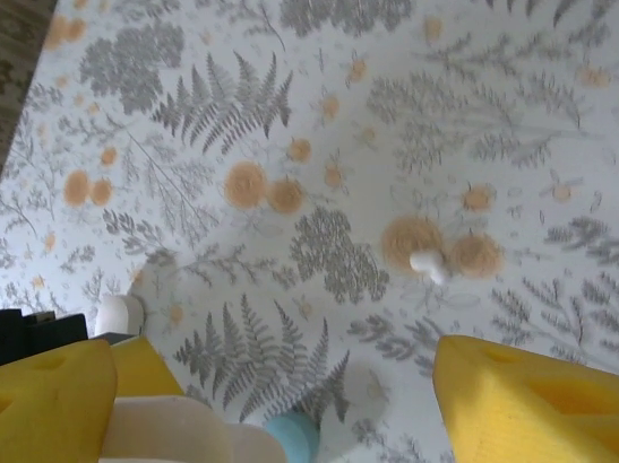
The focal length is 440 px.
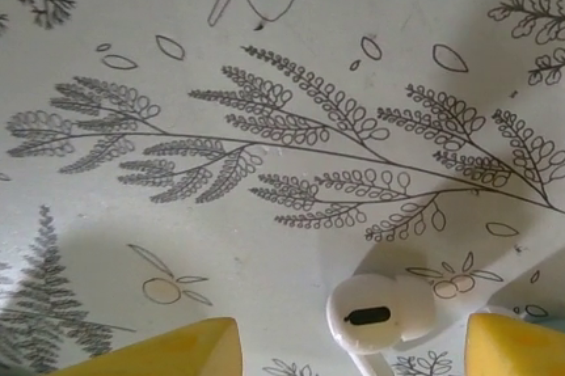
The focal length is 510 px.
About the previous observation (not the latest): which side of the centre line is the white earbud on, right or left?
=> Right
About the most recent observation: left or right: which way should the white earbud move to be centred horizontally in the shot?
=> Left
